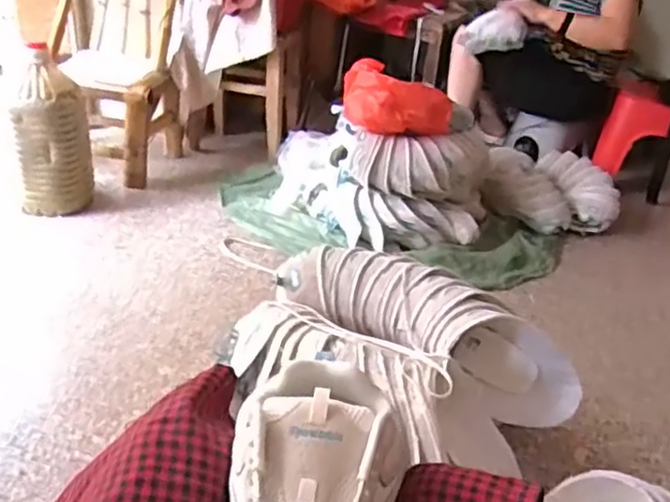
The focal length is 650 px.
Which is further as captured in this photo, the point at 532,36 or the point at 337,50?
the point at 337,50

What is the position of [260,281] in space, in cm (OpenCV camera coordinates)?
(-16.9, 6.9, 148.5)

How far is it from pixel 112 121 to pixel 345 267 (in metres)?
1.460

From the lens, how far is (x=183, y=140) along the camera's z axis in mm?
2091

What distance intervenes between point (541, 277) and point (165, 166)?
45.31 inches

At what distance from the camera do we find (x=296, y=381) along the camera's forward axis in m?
0.483

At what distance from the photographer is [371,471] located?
0.414 m

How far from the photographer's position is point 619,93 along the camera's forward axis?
198.2 cm

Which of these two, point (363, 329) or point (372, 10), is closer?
point (363, 329)

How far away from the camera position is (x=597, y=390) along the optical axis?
1250mm

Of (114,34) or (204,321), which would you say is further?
(114,34)

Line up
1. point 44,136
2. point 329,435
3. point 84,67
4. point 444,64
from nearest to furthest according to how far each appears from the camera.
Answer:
1. point 329,435
2. point 44,136
3. point 84,67
4. point 444,64

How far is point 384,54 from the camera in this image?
2.510m

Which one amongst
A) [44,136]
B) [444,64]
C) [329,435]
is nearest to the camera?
[329,435]

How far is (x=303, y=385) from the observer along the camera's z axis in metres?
0.482

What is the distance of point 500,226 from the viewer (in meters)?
1.743

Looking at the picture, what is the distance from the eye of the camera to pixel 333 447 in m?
0.421

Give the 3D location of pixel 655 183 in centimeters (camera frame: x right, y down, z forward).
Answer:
(98.3, -20.8, 196.3)

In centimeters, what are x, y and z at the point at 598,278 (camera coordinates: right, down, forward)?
(64.9, 6.8, 158.4)

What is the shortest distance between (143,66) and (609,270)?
1430 millimetres

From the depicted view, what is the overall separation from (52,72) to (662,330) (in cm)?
153.1

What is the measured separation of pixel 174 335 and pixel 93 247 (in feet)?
1.319

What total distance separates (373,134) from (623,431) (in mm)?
803
